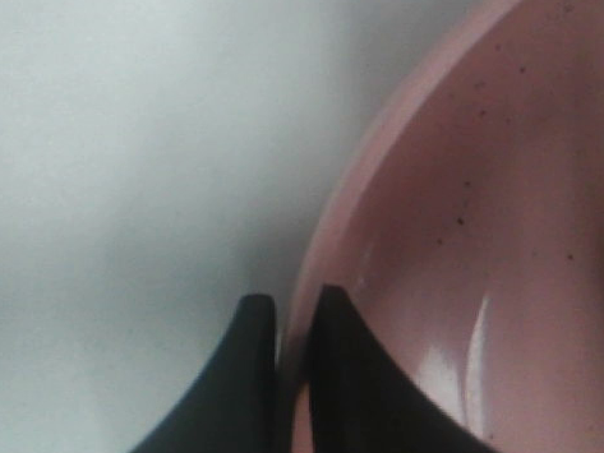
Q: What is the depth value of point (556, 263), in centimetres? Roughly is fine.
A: 13 cm
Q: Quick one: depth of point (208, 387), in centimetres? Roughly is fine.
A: 9 cm
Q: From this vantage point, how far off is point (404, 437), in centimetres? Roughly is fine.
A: 7 cm
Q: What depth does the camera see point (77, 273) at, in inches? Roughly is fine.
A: 5 in
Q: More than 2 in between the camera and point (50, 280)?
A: yes
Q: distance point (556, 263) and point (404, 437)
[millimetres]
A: 69 mm
